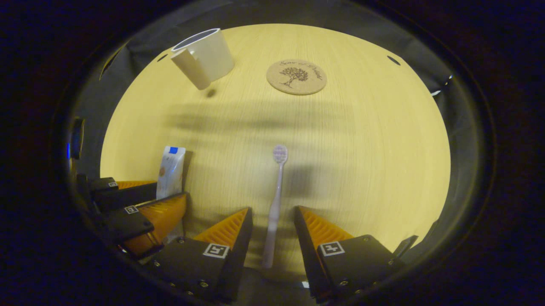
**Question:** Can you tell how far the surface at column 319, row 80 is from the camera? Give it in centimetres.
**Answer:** 16.8 cm

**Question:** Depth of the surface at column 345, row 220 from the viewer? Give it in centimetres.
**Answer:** 13.5 cm

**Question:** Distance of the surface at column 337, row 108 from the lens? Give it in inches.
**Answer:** 6.3 in

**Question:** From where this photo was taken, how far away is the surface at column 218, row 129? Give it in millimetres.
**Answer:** 165 mm

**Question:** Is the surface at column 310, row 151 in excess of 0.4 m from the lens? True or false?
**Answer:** False

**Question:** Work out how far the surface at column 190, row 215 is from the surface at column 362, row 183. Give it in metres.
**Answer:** 0.233 m

